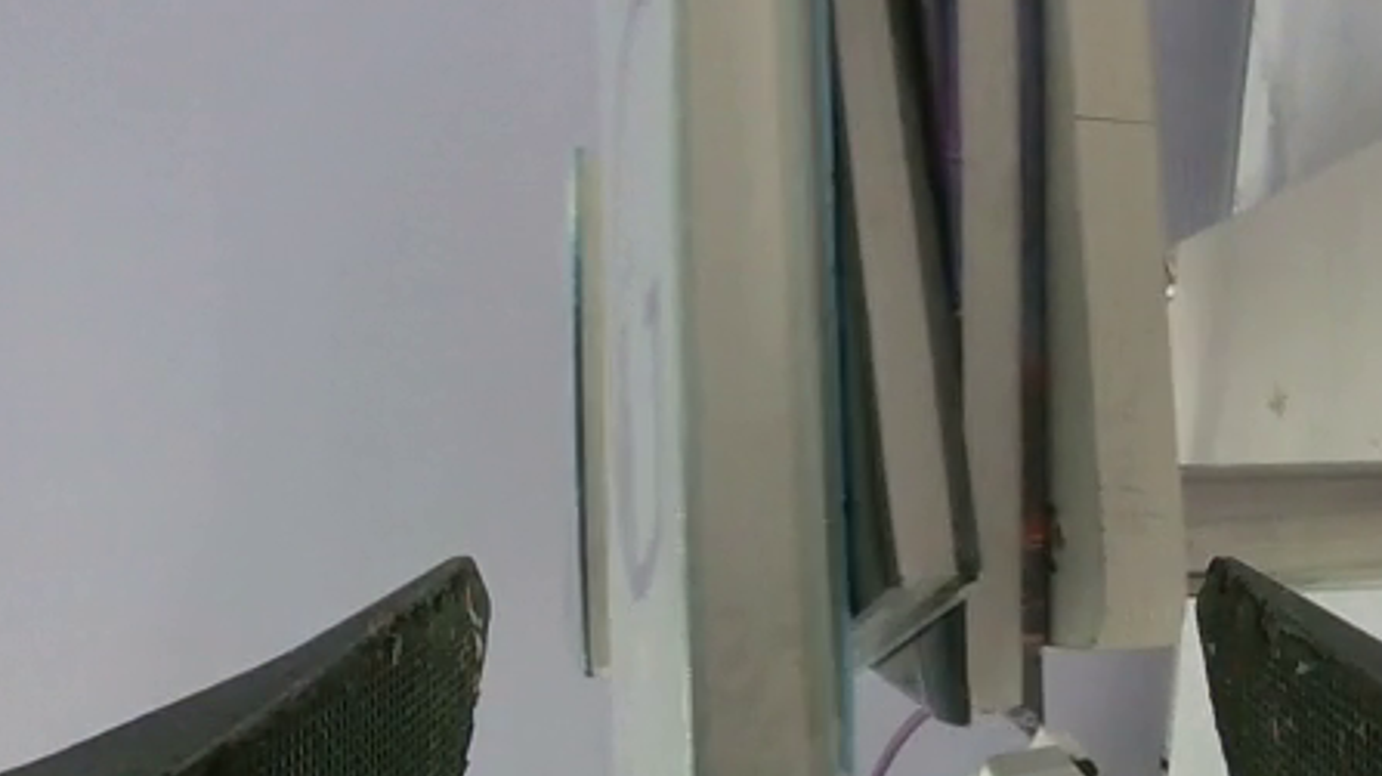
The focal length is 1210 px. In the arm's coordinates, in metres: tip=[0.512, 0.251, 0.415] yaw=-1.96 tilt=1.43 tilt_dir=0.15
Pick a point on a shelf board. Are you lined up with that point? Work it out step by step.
Shelf board: pixel (1108, 285)
Where the gripper would land if lowered straight down: right of the picture
Offset right in the picture ≈ -0.034 m
Offset up in the picture ≈ 0.050 m
Picture right, in the arm's axes = (cos(yaw), sin(yaw)) = (cos(-1.96), sin(-1.96)) = (-0.379, -0.925)
Picture up, in the arm's axes = (-sin(yaw), cos(yaw)) = (0.925, -0.379)
Move = offset right × picture right + offset up × picture up = -0.034 × (-0.379, -0.925) + 0.050 × (0.925, -0.379) = (0.059, 0.013) m
Target = tip + move = (0.512, 0.251) + (0.059, 0.013) = (0.571, 0.264) m
Distance to move = √(0.059² + 0.013²) = 0.060 m
Lined up (within 0.02 m)? 0.060 ≥ 0.02, so no
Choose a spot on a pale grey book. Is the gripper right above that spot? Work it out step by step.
Pale grey book: pixel (725, 440)
Where the gripper would land if lowered straight down: right of the picture
Offset right in the picture ≈ -0.011 m
Offset up in the picture ≈ 0.018 m
Picture right, in the arm's axes = (cos(yaw), sin(yaw)) = (cos(-1.96), sin(-1.96)) = (-0.379, -0.925)
Picture up, in the arm's axes = (-sin(yaw), cos(yaw)) = (0.925, -0.379)
Move = offset right × picture right + offset up × picture up = -0.011 × (-0.379, -0.925) + 0.018 × (0.925, -0.379) = (0.021, 0.003) m
Target = tip + move = (0.512, 0.251) + (0.021, 0.003) = (0.533, 0.254) m
Distance to move = √(0.021² + 0.003²) = 0.021 m
Lined up (within 0.02 m)? 0.021 ≥ 0.02, so no
